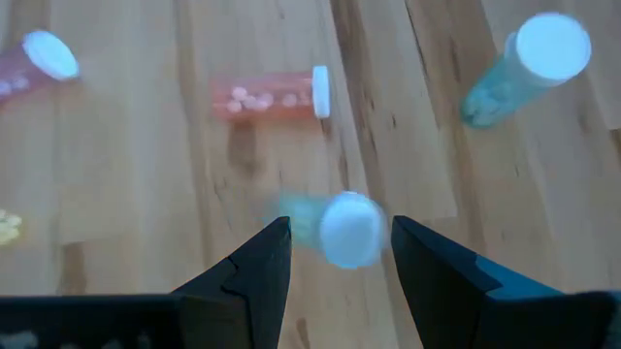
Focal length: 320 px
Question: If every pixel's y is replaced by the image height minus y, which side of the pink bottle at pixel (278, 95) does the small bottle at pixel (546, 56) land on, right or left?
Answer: right

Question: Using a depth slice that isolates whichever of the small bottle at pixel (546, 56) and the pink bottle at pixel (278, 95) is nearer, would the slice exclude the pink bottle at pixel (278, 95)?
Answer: yes

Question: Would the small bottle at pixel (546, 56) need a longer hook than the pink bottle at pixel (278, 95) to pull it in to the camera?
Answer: no

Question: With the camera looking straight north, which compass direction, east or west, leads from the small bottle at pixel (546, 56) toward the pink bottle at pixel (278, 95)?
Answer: west

